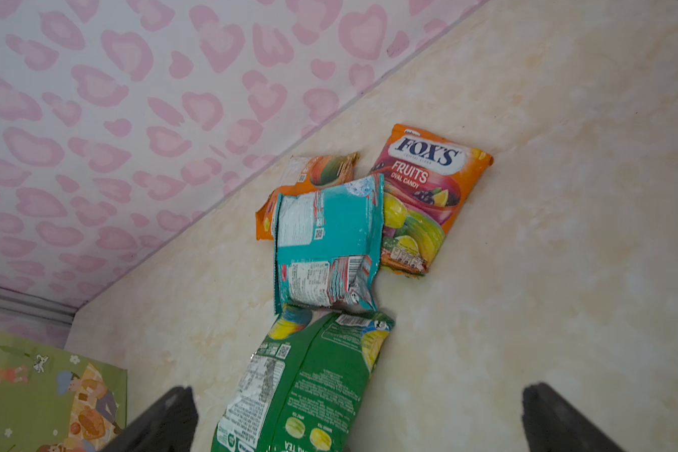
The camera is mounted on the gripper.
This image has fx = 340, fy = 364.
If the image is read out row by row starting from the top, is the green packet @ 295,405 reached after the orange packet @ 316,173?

yes

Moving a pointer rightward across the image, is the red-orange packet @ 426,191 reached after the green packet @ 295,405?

yes

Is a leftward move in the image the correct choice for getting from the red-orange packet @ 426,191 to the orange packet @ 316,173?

yes

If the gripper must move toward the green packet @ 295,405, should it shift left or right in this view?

left

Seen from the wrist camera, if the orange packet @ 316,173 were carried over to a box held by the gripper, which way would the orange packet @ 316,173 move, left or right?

right

